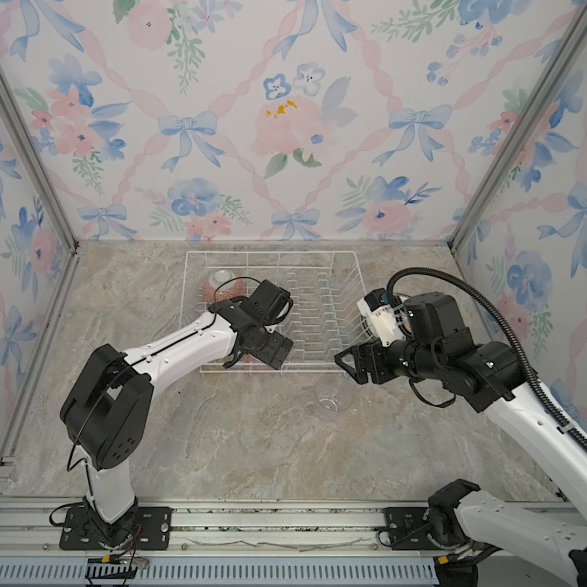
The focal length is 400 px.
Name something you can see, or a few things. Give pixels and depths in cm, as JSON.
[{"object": "clear drinking glass", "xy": [336, 393], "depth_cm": 89.4}]
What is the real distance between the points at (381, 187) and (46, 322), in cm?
99.8
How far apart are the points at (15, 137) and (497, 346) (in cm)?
105.8
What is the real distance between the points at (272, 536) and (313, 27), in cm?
100.4
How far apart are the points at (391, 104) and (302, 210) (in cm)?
36.0
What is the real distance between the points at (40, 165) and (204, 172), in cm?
41.9
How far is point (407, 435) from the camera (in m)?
0.87
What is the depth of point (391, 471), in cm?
82.5
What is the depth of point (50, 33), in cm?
81.9
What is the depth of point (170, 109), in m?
0.95
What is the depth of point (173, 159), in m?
1.05
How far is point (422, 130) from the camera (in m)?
0.99
